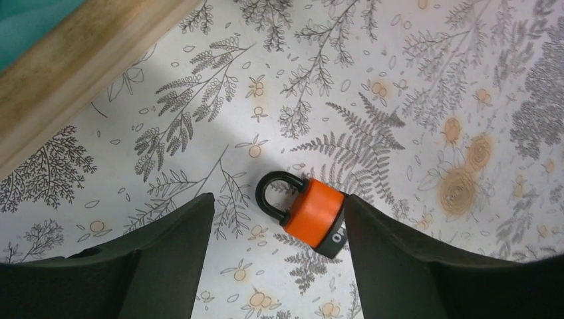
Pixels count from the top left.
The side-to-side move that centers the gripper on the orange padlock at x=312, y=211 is 2 centimeters right.
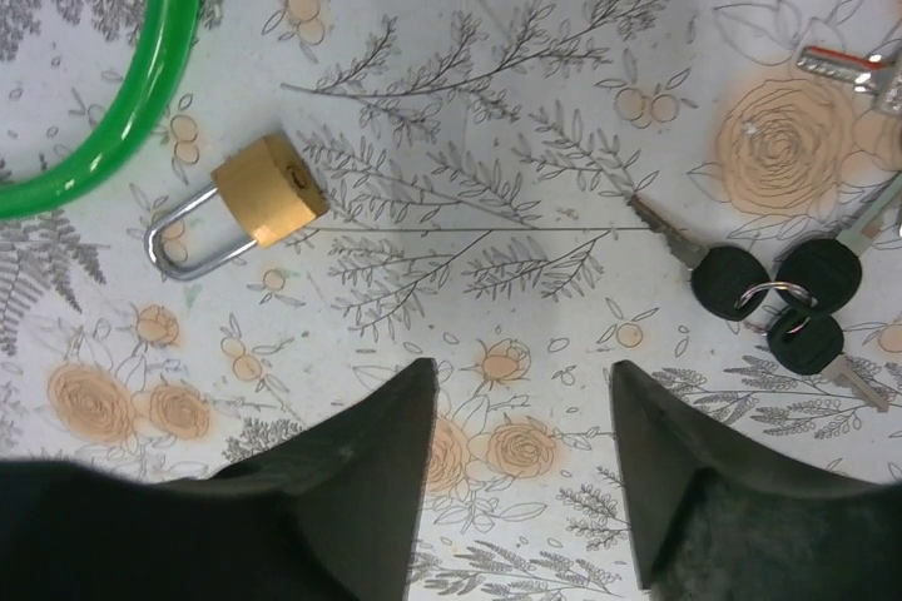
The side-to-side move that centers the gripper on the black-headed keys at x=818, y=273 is 9 centimeters right.
